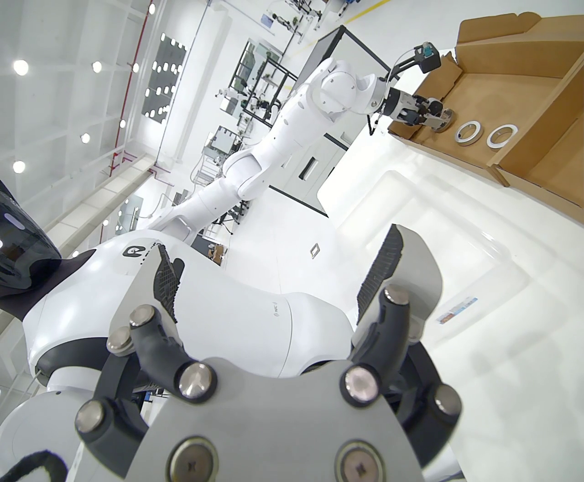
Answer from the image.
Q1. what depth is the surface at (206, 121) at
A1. 191.5 inches.

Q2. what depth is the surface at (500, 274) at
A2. 11.9 inches.

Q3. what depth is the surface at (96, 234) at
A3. 187.3 inches.

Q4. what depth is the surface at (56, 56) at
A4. 109.5 inches.

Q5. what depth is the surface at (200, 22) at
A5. 154.8 inches.

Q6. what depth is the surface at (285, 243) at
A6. 101.9 inches.

